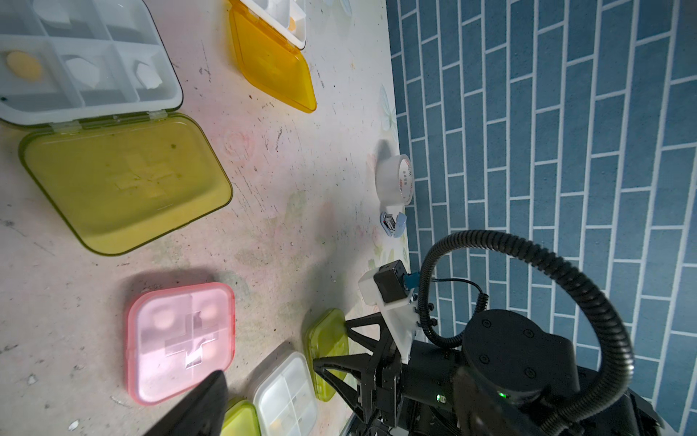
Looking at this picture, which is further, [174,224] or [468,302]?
[468,302]

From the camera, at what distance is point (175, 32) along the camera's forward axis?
0.615 feet

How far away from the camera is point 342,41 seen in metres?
0.373

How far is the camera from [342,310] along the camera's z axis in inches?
13.73

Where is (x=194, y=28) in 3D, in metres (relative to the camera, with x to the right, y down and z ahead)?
(-0.119, -0.156, 0.199)

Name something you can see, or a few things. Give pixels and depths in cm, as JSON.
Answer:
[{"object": "open tray", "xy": [87, 56], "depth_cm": 13.5}, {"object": "tabletop", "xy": [282, 170], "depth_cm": 27.7}]

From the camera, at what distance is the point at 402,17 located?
1.844 ft

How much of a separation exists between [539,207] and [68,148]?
0.690 meters

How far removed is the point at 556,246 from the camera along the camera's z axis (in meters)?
0.520

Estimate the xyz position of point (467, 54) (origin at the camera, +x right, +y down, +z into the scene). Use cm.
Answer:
(26.8, -35.5, 51.6)

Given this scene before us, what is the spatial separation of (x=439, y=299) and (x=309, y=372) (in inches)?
20.32

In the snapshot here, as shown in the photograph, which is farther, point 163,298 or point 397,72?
point 397,72

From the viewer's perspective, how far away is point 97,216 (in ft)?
0.483

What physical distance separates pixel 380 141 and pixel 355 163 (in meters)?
0.118

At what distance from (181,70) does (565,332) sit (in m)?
0.805

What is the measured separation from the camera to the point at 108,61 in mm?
142

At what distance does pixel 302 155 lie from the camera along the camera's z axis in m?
0.303

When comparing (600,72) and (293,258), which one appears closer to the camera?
(293,258)
